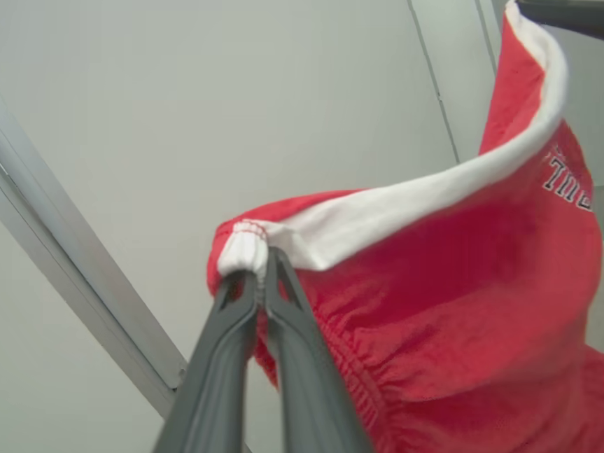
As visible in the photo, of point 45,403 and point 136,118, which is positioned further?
point 136,118

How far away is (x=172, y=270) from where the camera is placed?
464mm

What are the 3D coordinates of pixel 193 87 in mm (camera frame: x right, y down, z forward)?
(-167, -214, 512)

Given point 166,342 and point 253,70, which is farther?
point 253,70

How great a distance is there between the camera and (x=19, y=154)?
0.318 metres

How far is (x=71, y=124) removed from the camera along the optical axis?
384 millimetres

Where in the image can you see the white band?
(414,200)

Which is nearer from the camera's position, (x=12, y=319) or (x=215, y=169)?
(x=12, y=319)

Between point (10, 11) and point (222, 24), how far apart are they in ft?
0.947

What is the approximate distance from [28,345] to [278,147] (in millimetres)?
458

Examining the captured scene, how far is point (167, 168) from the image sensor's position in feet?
1.562

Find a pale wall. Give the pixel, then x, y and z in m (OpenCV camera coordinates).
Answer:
(168, 106), at (-0.196, -0.178, 0.485)

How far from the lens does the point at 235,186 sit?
0.556 m

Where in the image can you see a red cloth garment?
(448, 329)

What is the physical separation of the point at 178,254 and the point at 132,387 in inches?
7.20

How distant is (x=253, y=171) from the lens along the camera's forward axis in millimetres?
571

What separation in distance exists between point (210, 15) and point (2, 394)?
22.32 inches

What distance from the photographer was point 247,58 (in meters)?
0.559

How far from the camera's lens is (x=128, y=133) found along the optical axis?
43.7 cm

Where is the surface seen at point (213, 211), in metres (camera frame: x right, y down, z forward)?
(-0.139, -0.025, 0.527)
